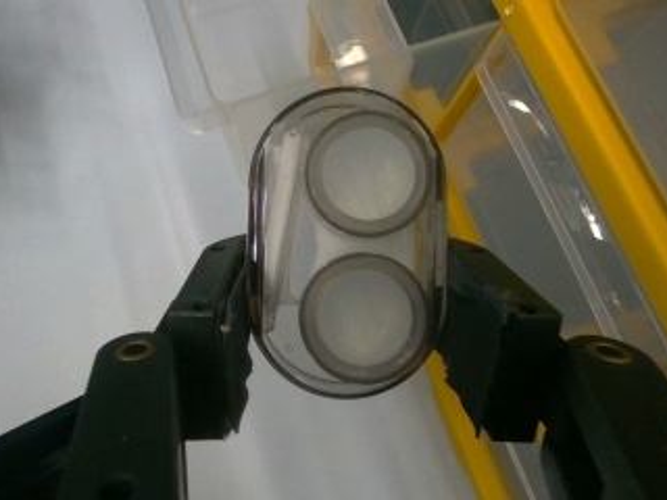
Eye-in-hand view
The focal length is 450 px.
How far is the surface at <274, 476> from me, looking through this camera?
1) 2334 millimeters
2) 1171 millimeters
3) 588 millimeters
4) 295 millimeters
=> 4)
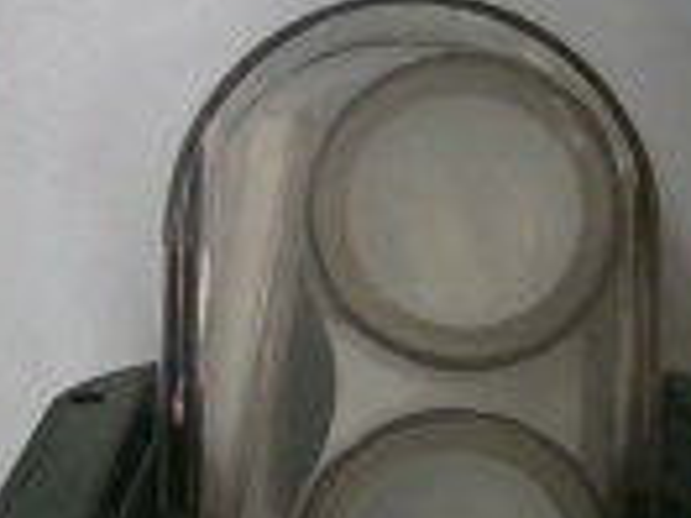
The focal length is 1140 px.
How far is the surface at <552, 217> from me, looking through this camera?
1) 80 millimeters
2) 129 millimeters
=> 1)
